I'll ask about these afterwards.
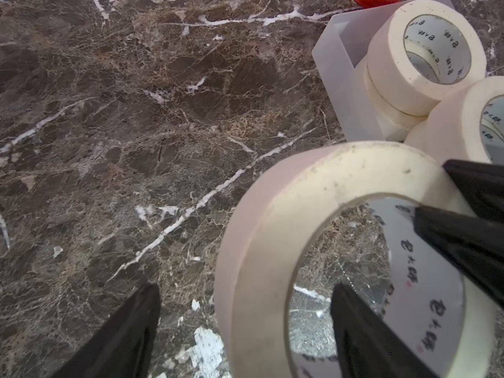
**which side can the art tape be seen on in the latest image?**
Right.

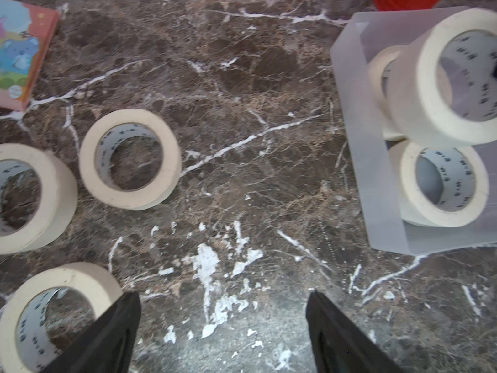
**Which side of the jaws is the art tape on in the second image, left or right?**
Left.

